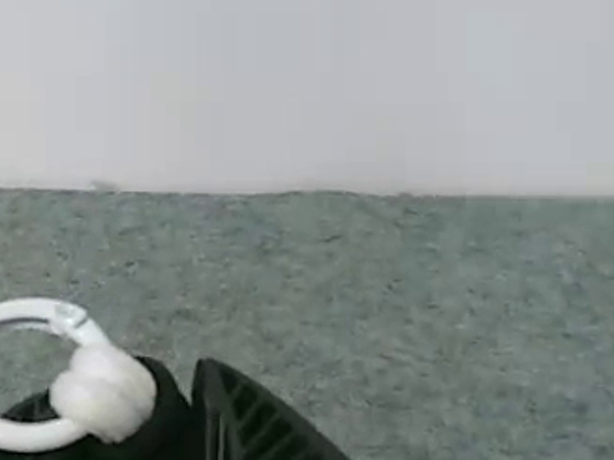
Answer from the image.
1. how far away is pixel (x=209, y=342) from the camera in this shot
Use cm.
34.8
2. how far away is pixel (x=231, y=79) from the camera in this shot
Use cm.
40.1
3. how far away is pixel (x=459, y=444) from the camera in this shot
Use cm.
31.6
4. how far away is pixel (x=213, y=177) from the camera in this shot
Use cm.
43.4
